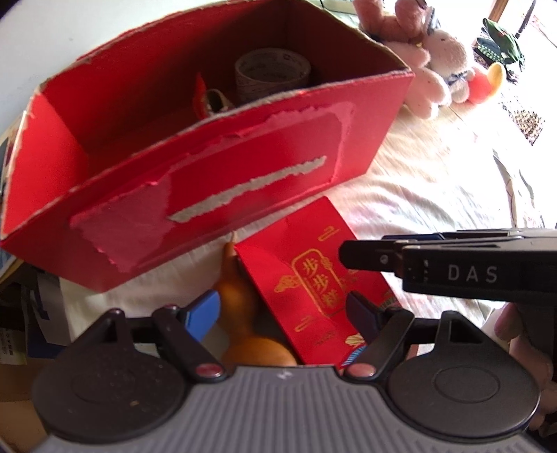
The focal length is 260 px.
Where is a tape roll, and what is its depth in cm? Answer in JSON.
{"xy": [272, 75], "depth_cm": 28.0}
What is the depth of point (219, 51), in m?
0.231
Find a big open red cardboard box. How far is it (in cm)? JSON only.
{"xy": [216, 181], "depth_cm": 14.7}
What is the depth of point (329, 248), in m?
0.175
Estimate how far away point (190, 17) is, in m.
0.177
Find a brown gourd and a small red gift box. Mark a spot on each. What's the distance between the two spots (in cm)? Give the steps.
Brown gourd: pixel (243, 324), depth ≈ 16.5 cm
Small red gift box: pixel (313, 278), depth ≈ 16.9 cm
Gap across the image ≈ 5.6 cm
Depth gap = 16.9 - 16.5 = 0.4 cm
Distance = sqrt(gap across the image^2 + depth gap^2) = sqrt(5.6^2 + 0.4^2) = 5.6 cm
